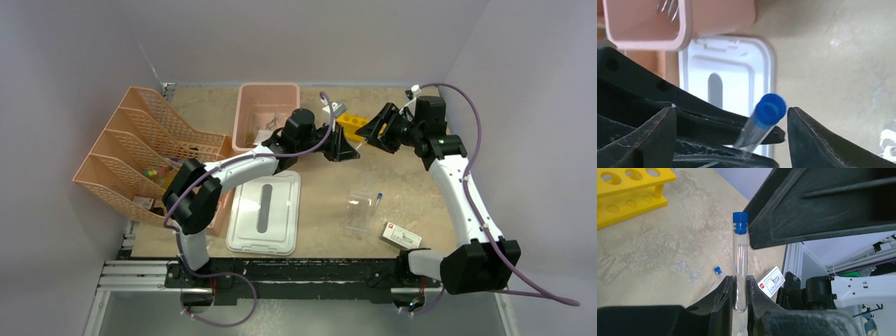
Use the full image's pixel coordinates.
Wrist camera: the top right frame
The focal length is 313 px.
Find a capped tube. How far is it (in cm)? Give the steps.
Pixel: (760, 118)
Edges: (750, 117), (771, 131)
Apparent size = sqrt((771 - 750)**2 + (131 - 117)**2) = 25 px
Real size ~ 1.2 cm
Depth = focal length * real size / apparent size = 313 * 1.2 / 25 = 15.0 cm
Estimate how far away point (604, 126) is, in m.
0.166
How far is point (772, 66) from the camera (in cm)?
43.7
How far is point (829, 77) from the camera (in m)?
0.384
